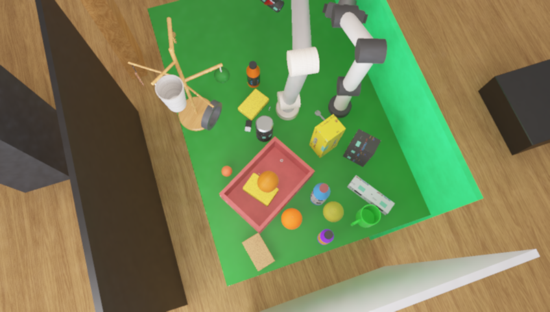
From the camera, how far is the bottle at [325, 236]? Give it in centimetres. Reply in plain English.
136 cm from the camera.
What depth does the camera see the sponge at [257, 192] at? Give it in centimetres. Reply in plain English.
Its depth is about 149 cm.
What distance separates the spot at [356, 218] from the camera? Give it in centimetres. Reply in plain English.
Somewhere near 150 cm.
